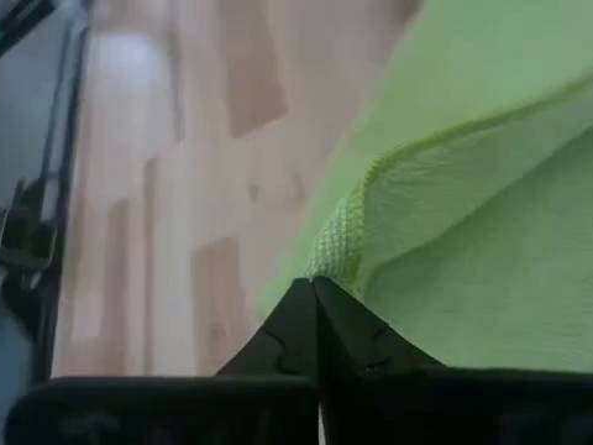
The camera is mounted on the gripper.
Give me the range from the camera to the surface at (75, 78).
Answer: About 17.4 inches
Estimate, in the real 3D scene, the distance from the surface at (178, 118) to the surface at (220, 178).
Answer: About 3.4 inches
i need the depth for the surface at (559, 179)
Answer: About 7.0 inches
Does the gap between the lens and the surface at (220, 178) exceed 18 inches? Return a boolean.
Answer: False
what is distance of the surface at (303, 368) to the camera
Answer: About 2.4 inches
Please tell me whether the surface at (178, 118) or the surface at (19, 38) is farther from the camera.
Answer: The surface at (19, 38)
